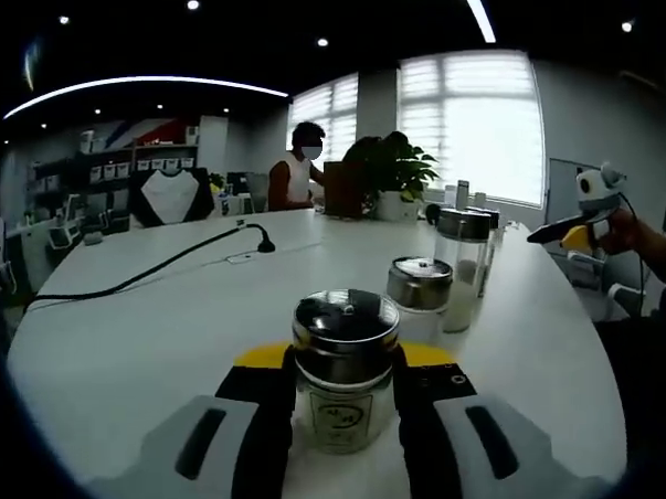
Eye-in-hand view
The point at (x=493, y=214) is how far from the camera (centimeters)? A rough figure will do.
25 centimeters.
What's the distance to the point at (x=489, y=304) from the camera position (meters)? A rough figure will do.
0.26 meters.
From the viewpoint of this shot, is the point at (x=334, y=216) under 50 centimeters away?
No.
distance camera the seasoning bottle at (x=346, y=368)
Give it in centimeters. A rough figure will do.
8 centimeters.
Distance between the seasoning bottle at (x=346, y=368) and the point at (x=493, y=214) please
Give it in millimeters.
276 millimeters.
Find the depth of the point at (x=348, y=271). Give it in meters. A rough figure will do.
0.38 meters.
